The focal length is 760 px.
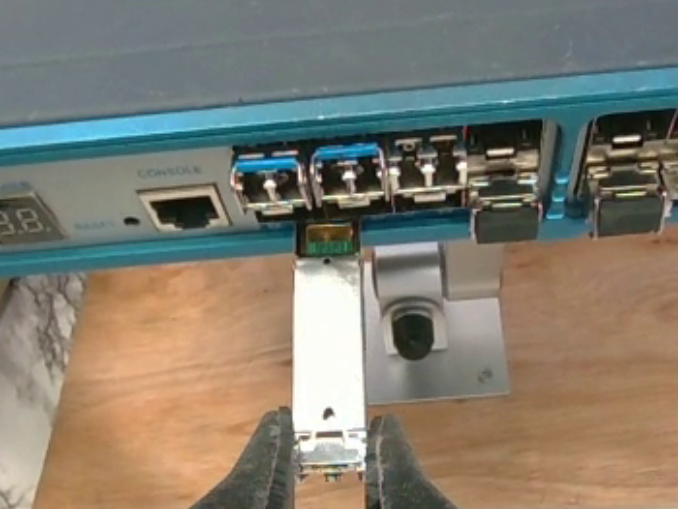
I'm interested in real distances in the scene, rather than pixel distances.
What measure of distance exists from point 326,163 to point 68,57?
5.3 cm

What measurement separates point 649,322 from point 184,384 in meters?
0.275

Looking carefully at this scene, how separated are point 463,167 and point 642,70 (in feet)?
0.110

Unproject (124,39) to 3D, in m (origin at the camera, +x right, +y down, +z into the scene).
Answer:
(-0.040, -0.040, 0.149)

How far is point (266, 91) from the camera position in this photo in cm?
13.6

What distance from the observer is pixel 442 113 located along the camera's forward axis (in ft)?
0.429

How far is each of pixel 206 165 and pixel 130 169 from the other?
0.047ft

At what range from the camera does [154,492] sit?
0.415m

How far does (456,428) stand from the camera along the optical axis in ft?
1.334

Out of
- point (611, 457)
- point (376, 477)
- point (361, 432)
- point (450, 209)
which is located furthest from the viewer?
point (611, 457)

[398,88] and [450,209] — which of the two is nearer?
[398,88]

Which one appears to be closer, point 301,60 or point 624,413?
point 301,60

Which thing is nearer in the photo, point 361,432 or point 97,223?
point 361,432

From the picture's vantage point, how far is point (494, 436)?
400mm

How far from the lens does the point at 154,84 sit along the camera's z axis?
0.141 m

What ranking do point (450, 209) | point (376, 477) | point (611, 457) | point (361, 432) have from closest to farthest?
point (376, 477)
point (361, 432)
point (450, 209)
point (611, 457)

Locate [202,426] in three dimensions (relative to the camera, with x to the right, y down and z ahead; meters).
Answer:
(-0.079, 0.100, 0.435)

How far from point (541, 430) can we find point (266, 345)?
17.0 cm

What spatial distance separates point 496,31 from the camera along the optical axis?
137mm

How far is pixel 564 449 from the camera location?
0.389 m

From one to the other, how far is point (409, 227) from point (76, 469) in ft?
1.129

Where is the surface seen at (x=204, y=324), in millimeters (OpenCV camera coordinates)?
(-84, 44, 479)

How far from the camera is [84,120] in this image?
0.456 feet
